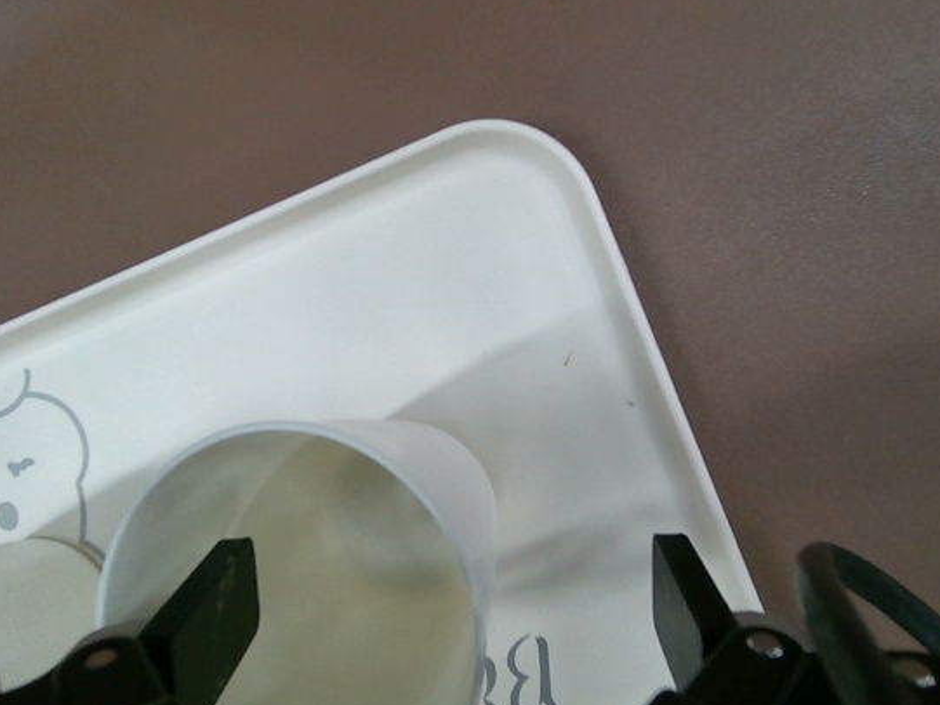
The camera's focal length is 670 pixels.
The tray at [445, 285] sits 7.8 cm from the gripper's fingertips.
To reach the white cup at [367, 516], the hand has to go left.
Along the gripper's pointing direction, the white cup at [367, 516] lies ahead of the fingertips by 4.0 cm.
